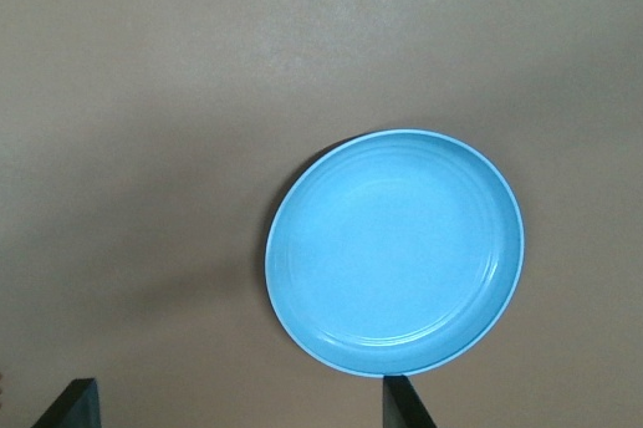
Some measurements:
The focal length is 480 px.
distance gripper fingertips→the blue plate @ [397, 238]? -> Estimated at 0.242 meters.
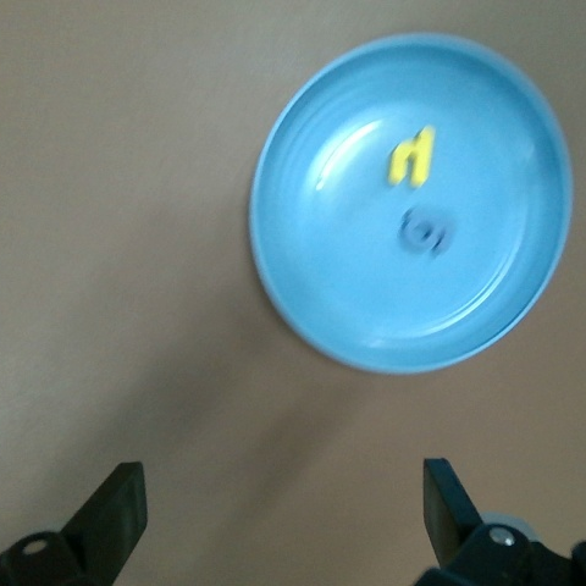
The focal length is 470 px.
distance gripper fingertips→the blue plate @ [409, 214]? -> Estimated at 0.188 meters.
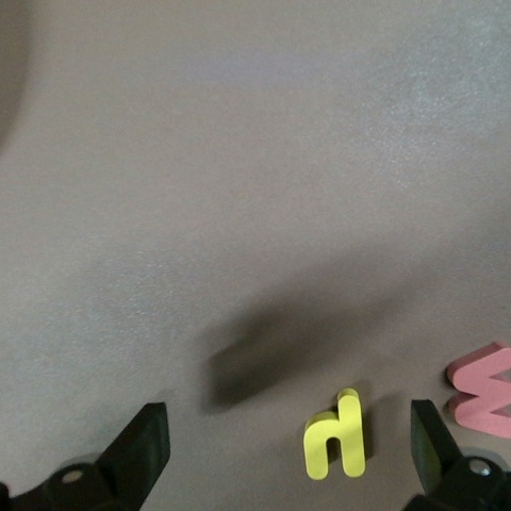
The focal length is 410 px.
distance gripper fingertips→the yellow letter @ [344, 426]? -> Estimated at 0.023 meters.
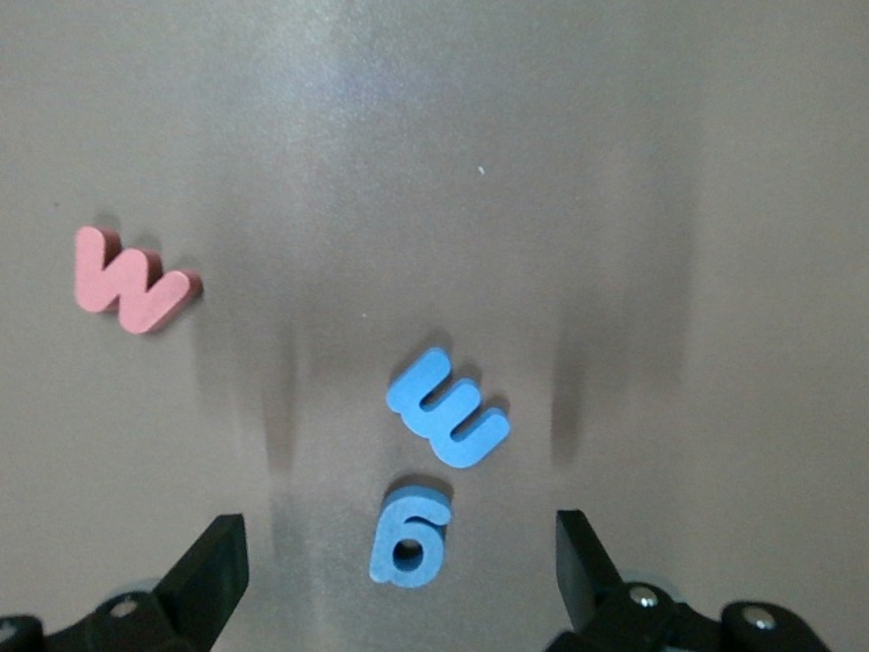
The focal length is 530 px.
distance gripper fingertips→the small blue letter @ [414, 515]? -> Estimated at 0.010 meters.
